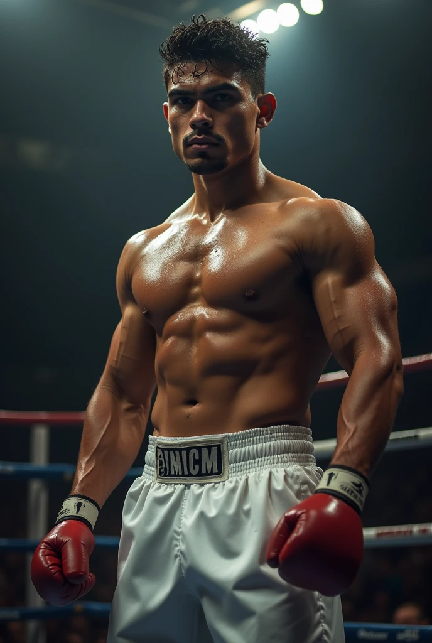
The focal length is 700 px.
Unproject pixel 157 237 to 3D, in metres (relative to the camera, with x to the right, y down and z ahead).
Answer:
(-0.13, -0.18, 1.51)

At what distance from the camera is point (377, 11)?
4750mm

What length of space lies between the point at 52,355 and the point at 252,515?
208 inches

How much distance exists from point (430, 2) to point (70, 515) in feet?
14.8

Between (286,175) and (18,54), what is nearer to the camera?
(18,54)

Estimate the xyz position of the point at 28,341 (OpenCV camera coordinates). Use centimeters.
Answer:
(-163, 18, 610)

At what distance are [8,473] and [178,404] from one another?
2.98 feet

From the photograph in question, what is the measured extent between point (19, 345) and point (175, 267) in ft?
16.3

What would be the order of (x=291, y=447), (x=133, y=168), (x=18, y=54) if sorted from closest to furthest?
(x=291, y=447) < (x=18, y=54) < (x=133, y=168)

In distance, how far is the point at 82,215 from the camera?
5.64m

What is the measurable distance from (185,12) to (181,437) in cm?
426

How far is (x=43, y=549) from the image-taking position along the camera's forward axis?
1.27m

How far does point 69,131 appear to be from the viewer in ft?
17.3

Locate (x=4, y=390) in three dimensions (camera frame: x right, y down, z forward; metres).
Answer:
(-1.86, 0.60, 6.16)

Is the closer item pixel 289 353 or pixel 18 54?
pixel 289 353

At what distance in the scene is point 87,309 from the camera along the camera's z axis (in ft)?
20.1

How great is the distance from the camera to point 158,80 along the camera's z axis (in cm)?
511

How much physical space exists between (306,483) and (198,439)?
21 centimetres

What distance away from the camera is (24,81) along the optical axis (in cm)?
490

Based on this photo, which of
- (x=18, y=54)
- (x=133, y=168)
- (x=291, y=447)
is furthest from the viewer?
(x=133, y=168)

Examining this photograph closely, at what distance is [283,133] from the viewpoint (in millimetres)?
5445

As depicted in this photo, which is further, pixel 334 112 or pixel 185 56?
pixel 334 112

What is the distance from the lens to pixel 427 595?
4535 millimetres
